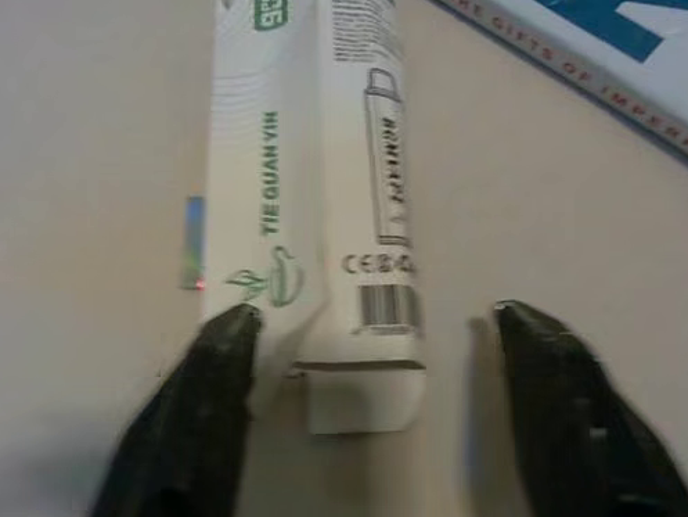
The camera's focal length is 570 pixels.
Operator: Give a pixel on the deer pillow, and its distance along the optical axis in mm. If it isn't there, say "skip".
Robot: skip
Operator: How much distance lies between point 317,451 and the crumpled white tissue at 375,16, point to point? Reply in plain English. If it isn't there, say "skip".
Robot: skip
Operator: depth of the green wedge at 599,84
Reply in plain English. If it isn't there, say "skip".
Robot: skip
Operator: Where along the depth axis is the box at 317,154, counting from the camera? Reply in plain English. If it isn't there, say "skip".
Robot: The camera is separated from the box at 317,154 by 119 millimeters.
